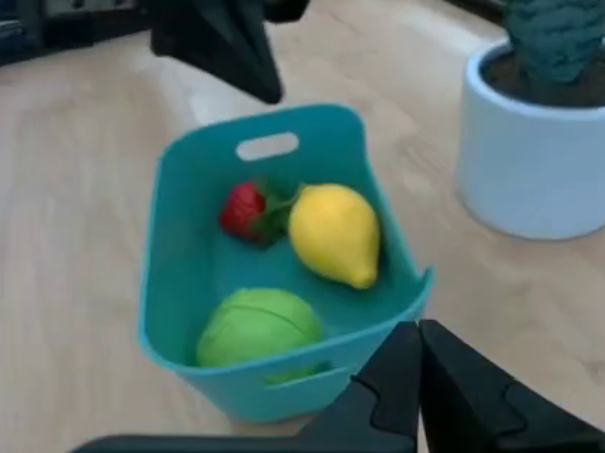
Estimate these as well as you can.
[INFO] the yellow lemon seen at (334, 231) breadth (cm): 4.3
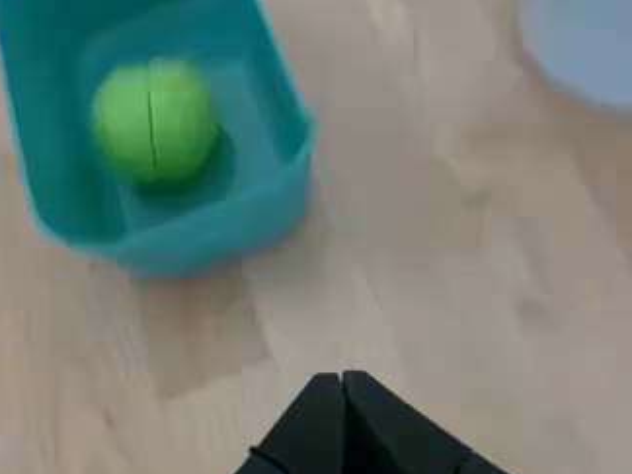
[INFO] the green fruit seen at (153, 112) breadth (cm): 4.7
